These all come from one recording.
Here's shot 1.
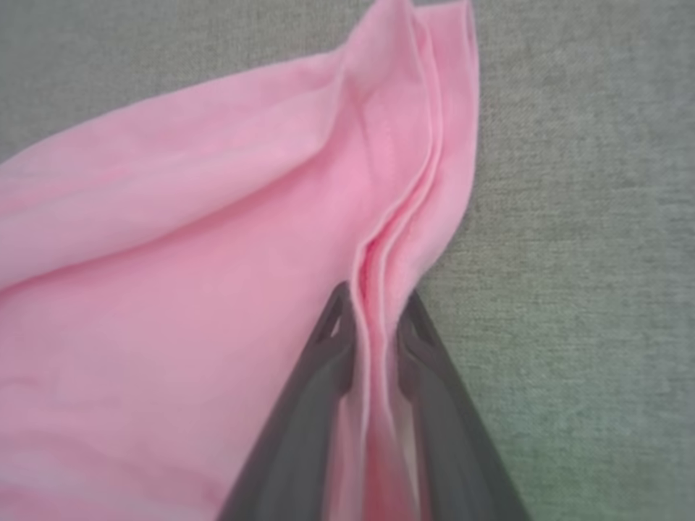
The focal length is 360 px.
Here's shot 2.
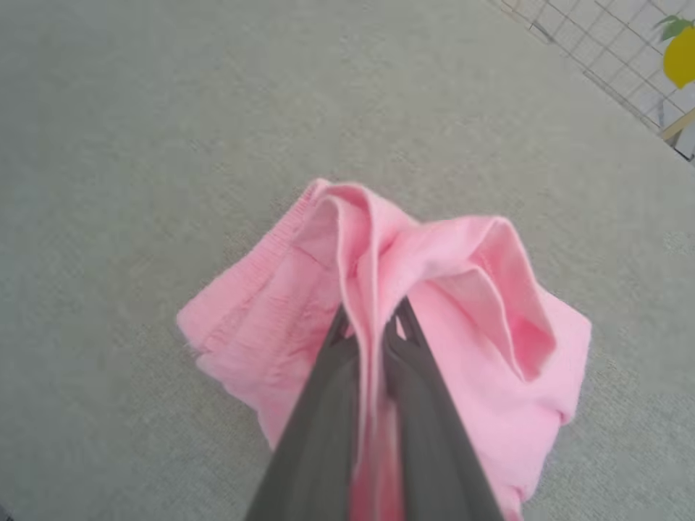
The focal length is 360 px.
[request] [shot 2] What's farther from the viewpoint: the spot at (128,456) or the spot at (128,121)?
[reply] The spot at (128,121).
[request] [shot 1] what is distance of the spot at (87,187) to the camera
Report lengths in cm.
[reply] 13.2cm.
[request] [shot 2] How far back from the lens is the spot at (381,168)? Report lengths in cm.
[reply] 22.6cm.
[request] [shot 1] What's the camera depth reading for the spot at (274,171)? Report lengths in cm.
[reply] 11.0cm.
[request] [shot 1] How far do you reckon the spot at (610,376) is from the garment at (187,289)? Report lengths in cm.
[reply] 12.5cm.
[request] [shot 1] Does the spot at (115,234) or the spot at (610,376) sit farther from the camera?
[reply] The spot at (115,234).
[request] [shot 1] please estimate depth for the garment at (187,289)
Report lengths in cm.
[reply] 12.2cm.
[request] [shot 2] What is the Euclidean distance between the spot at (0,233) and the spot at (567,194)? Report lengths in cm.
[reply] 35.1cm.
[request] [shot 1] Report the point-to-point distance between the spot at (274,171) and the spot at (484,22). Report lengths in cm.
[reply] 7.7cm.
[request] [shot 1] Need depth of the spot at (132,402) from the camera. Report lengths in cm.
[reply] 12.4cm.
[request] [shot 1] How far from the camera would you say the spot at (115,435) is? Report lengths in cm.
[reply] 12.5cm.
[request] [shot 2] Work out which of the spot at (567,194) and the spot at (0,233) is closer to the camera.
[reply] The spot at (0,233).
